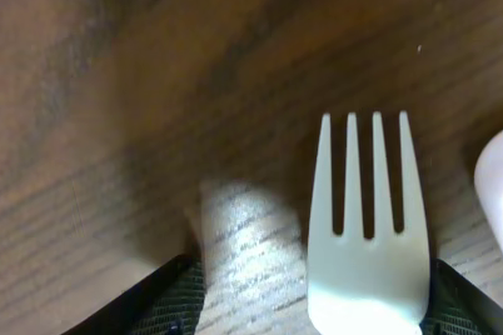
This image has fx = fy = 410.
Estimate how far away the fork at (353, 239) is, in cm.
8.6
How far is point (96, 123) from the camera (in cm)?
8.3
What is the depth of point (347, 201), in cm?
8.4
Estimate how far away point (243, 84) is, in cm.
7.9
